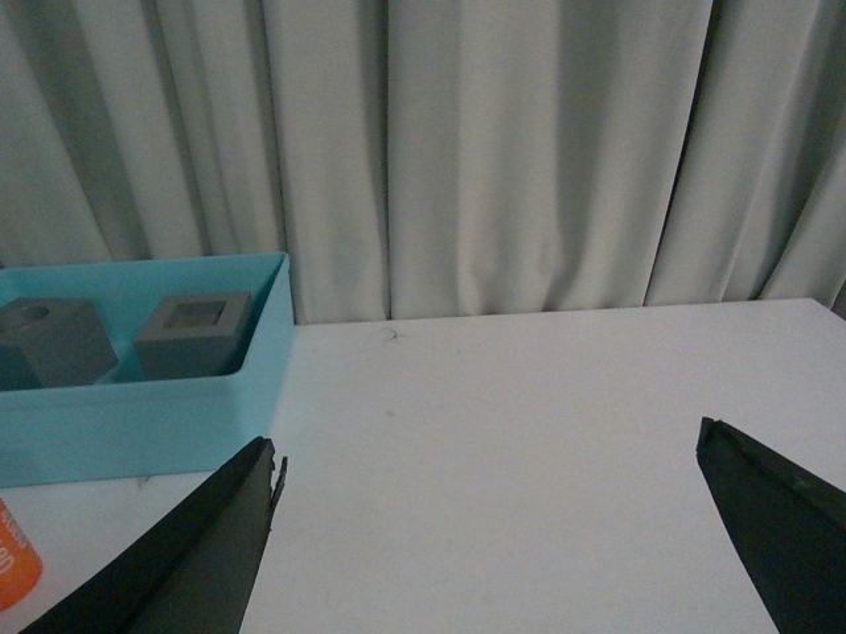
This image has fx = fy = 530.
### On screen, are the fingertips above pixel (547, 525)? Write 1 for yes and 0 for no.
1.

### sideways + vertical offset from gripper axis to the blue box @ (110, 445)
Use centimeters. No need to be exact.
The in-plane displacement from the gripper axis to the blue box @ (110, 445) amounts to 26 cm to the left and 23 cm down.

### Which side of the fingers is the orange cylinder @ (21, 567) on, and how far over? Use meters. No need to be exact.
About 0.28 m to the left.

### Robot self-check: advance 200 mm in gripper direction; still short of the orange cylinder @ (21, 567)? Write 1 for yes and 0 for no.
0

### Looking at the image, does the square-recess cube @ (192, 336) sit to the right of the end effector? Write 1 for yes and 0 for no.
0

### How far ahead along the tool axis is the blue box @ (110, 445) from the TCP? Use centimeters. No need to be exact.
Around 24 cm forward.

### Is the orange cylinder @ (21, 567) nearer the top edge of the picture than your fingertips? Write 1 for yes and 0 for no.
0.

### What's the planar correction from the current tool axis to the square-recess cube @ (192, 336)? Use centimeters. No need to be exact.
It's 22 cm to the left and 18 cm down in the gripper's frame.

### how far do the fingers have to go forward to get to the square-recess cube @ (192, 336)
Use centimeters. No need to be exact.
About 33 cm, forward only.

